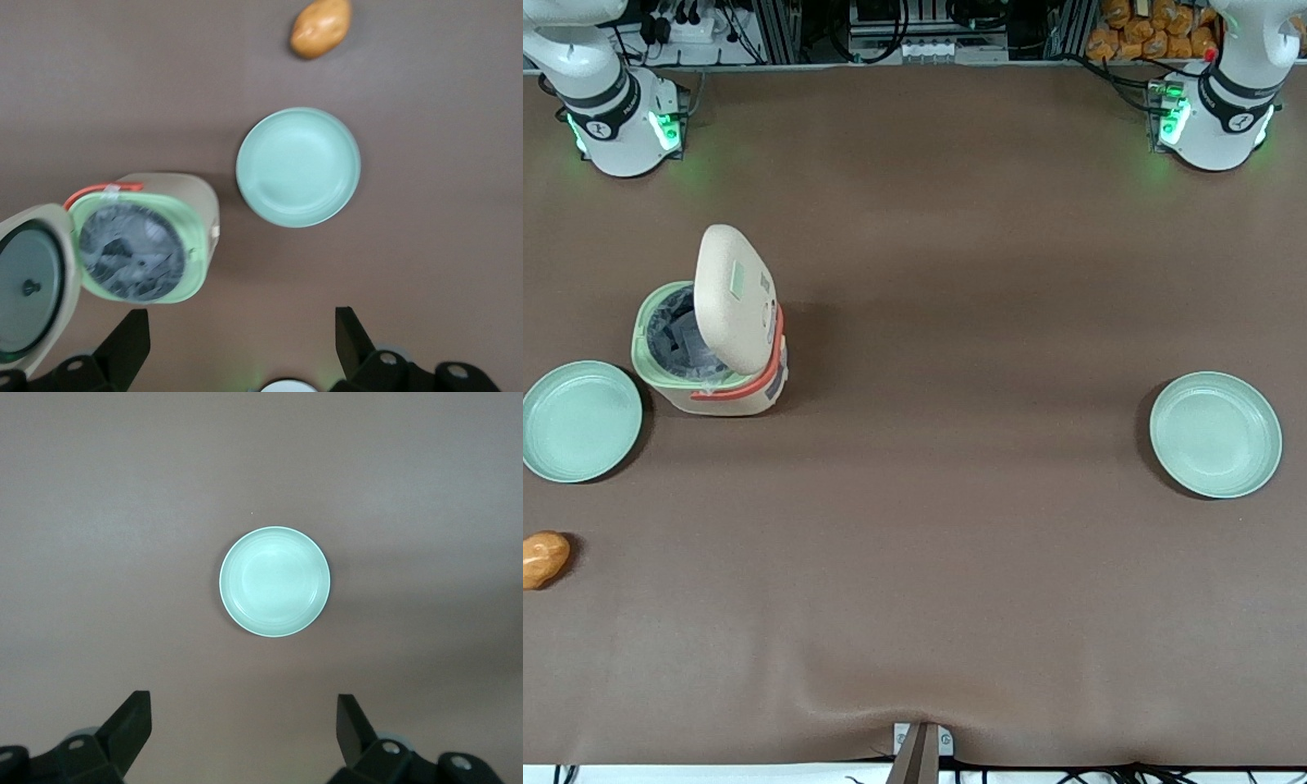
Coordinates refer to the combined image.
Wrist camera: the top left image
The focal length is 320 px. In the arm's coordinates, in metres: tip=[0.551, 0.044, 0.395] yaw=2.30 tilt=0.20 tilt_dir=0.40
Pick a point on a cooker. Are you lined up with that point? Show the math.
Cooker: at (176, 197)
Where the gripper would land: (274, 155)
Offset right in the picture ≈ -0.122 m
Offset up in the picture ≈ -0.026 m
Picture right, in the arm's axes = (cos(yaw), sin(yaw)) = (cos(2.30), sin(2.30)) = (-0.666, 0.746)
Picture up, in the arm's axes = (-sin(yaw), cos(yaw)) = (-0.746, -0.666)
Move = offset right × picture right + offset up × picture up = -0.122 × (-0.666, 0.746) + (-0.026) × (-0.746, -0.666) = (0.101, -0.074) m
Goal = tip + move = (0.551, 0.044) + (0.101, -0.074) = (0.652, -0.030) m
Length of the move = √(0.101² + (-0.074)²) = 0.125 m
Lined up (within 0.02 m)? 0.125 ≥ 0.02, so no
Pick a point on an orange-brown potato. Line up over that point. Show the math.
Orange-brown potato: at (322, 27)
Where the gripper would land: (274, 155)
Offset right in the picture ≈ 0.068 m
Offset up in the picture ≈ 0.186 m
Picture right, in the arm's axes = (cos(yaw), sin(yaw)) = (cos(2.30), sin(2.30)) = (-0.666, 0.746)
Picture up, in the arm's axes = (-sin(yaw), cos(yaw)) = (-0.746, -0.666)
Move = offset right × picture right + offset up × picture up = 0.068 × (-0.666, 0.746) + 0.186 × (-0.746, -0.666) = (-0.184, -0.073) m
Goal = tip + move = (0.551, 0.044) + (-0.184, -0.073) = (0.367, -0.029) m
Length of the move = √((-0.184)² + (-0.073)²) = 0.198 m
Lined up before moving (within 0.02 m)? 0.198 ≥ 0.02, so no
